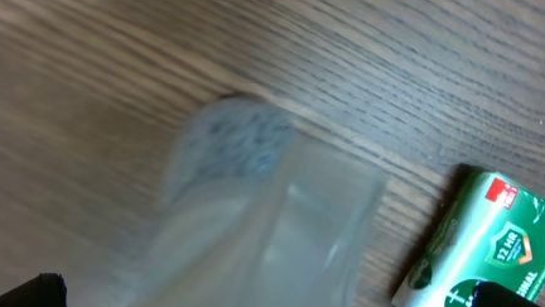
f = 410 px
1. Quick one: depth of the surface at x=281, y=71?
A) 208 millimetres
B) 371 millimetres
A)
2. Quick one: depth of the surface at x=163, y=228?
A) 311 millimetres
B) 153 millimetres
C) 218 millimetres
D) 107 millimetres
C)
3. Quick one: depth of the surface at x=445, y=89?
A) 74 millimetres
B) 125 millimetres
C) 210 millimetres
C)
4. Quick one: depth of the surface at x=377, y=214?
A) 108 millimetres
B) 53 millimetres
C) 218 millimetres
C)
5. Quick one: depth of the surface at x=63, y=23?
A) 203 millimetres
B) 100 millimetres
A)
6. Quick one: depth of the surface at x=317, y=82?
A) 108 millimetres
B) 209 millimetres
B)
